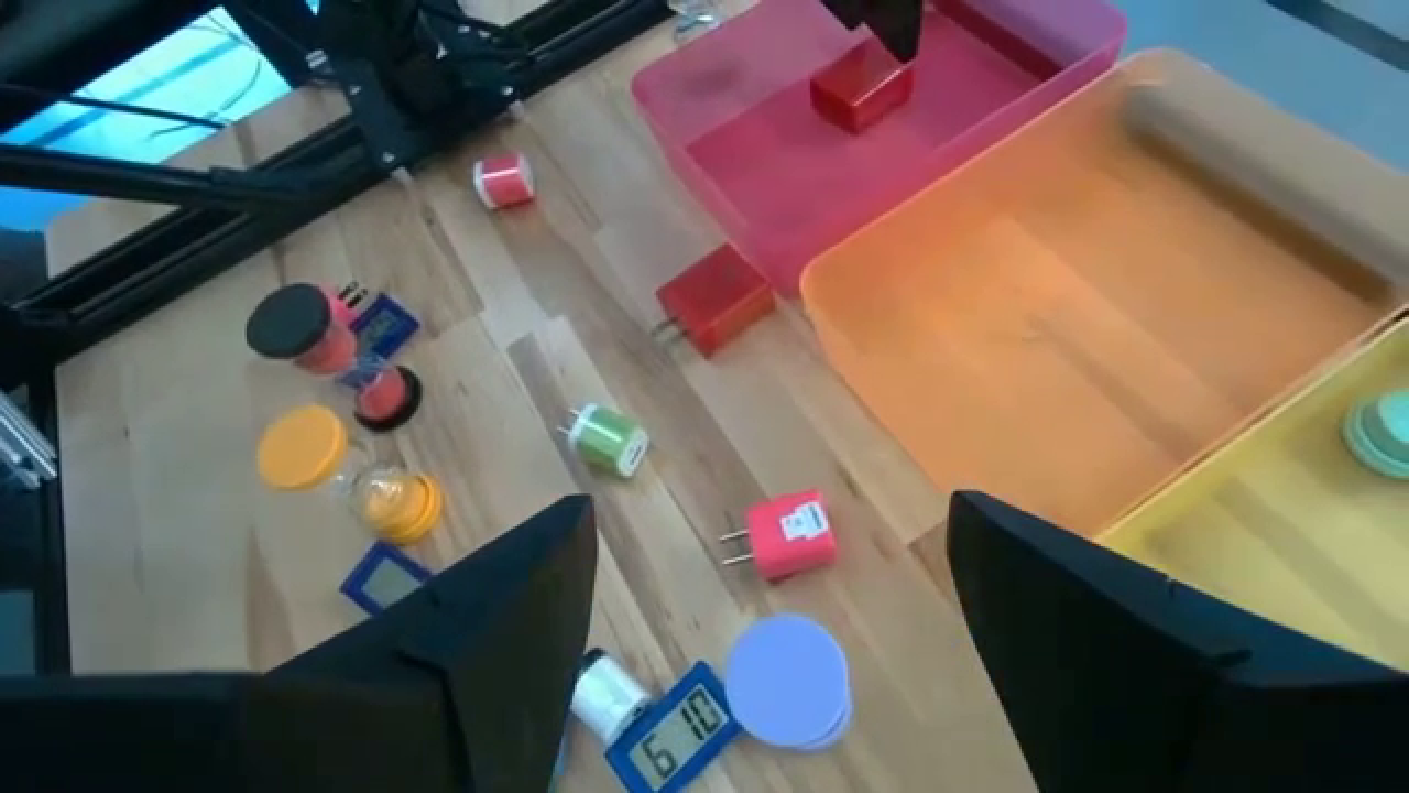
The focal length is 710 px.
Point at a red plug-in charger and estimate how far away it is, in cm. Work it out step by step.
Pixel: (789, 536)
Endpoints: (763, 502), (787, 576)
Apparent size = √((787 − 763)² + (576 − 502)²) = 78 px
Real size ≈ 3.7 cm
Distance = focal length × real size / apparent size = 710 × 3.7 / 78 = 33.7 cm
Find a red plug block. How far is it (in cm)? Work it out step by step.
Pixel: (864, 87)
Endpoints: (841, 58), (881, 116)
Apparent size = √((881 − 841)² + (116 − 58)²) = 70 px
Real size ≈ 4.9 cm
Distance = focal length × real size / apparent size = 710 × 4.9 / 70 = 49.7 cm
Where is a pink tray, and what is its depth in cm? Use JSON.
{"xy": [795, 179], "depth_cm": 48.9}
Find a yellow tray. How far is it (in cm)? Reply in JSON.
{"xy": [1273, 527], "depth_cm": 33.0}
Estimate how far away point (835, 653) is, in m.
0.250
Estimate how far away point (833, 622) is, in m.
0.350
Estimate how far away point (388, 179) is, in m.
0.575
